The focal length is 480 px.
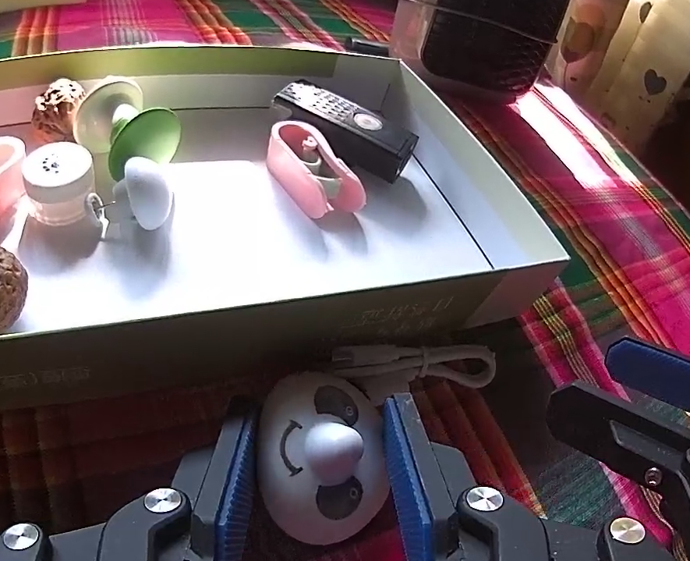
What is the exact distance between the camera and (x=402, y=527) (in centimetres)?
8.6

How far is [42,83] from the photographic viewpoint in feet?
0.556

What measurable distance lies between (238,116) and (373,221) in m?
0.087

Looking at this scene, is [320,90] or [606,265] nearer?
[320,90]

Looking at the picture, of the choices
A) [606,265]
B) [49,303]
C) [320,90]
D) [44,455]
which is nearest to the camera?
[44,455]

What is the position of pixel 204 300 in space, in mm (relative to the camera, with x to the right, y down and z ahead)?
(-45, 6, 151)

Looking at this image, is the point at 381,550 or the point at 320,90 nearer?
the point at 381,550

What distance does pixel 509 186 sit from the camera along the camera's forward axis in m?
0.189

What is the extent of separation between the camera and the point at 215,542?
0.070 m

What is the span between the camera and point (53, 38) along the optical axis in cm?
23.8

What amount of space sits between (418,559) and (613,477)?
0.402 feet

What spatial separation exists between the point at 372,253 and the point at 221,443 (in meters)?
0.108

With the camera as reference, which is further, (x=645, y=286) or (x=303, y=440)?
(x=645, y=286)

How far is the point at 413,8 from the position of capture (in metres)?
0.270

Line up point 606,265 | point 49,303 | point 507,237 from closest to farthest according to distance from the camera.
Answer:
point 49,303 < point 507,237 < point 606,265

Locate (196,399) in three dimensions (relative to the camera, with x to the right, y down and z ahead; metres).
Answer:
(-0.042, 0.034, 0.129)

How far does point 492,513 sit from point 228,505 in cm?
4.7

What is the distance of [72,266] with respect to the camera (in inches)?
5.60

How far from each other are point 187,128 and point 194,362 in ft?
0.420

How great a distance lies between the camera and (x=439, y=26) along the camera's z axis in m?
0.270

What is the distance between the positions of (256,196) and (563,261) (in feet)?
0.399

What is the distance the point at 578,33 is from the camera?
1.392 feet

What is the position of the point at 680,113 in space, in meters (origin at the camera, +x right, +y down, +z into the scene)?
(0.699, -0.344, 0.775)
